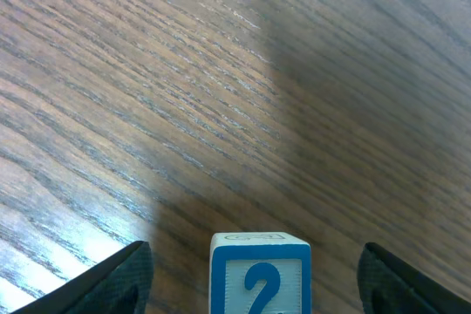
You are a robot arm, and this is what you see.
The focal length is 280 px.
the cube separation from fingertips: 15 millimeters
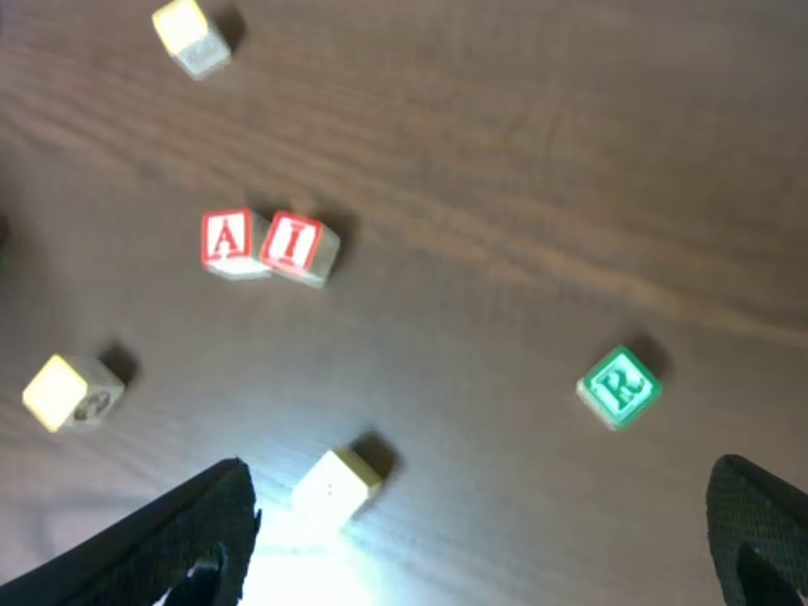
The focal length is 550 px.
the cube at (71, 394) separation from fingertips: 309 millimeters
